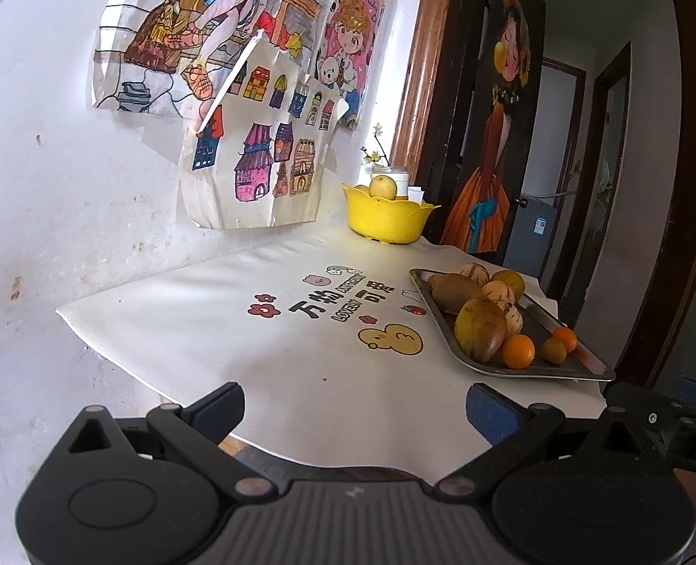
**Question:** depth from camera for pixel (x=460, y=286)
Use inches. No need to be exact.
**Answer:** About 16 in

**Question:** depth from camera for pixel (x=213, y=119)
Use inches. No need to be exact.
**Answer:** About 14 in

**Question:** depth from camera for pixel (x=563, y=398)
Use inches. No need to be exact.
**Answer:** About 10 in

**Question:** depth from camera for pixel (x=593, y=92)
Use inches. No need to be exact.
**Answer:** About 73 in

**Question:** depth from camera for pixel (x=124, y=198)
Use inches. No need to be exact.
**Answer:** About 11 in

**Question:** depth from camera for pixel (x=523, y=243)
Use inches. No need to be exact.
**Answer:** About 76 in

